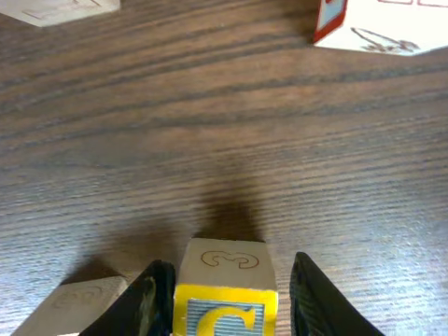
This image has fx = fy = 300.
pixel <149, 135> distance from lens: 10.7 centimeters.
distance the red-edged block at <398, 23> to pixel <248, 122>: 5.1 centimeters.
the plain wooden block at <76, 300> observed depth: 10.8 centimeters.
depth at the red-edged block at <398, 23>: 6.8 centimeters.
pixel <259, 35> depth estimate: 9.8 centimeters.
depth reading for pixel <47, 177>: 11.2 centimeters.
